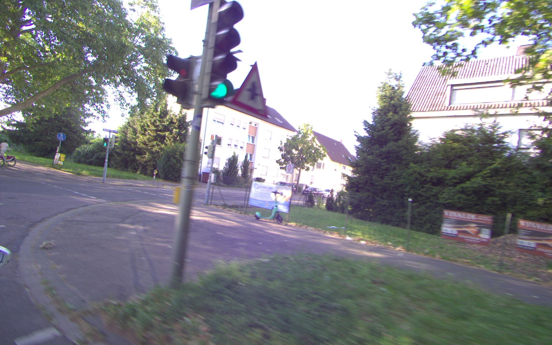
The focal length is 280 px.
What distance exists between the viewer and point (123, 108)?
2609 centimetres

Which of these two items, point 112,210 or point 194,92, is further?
point 112,210

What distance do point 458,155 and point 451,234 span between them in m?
7.53

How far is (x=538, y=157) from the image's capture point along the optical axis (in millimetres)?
12747

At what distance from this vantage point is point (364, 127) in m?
17.5

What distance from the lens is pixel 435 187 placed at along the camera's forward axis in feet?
48.9

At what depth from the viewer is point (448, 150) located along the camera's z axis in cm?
1446

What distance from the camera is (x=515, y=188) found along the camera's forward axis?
1265 centimetres

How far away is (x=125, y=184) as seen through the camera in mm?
20527

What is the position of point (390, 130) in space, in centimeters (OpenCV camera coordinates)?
(679, -286, 1695)

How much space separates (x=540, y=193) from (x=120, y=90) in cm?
2970

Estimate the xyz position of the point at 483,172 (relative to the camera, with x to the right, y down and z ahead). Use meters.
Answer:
(9.81, -0.37, 13.47)

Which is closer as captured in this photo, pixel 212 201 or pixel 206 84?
pixel 206 84

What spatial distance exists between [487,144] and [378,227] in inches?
261

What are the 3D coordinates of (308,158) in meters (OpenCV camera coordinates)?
(4.08, -2.79, 37.60)

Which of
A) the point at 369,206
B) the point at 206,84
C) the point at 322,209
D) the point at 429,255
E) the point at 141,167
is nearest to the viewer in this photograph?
the point at 206,84

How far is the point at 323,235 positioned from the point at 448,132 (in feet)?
34.4

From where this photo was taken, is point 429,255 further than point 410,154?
No

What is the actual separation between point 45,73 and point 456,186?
27708 millimetres

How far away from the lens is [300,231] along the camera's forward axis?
9.97m

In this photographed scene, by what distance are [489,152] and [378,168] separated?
206 inches

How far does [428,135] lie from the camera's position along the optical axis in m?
18.8

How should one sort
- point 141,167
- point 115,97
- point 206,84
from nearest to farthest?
point 206,84
point 115,97
point 141,167
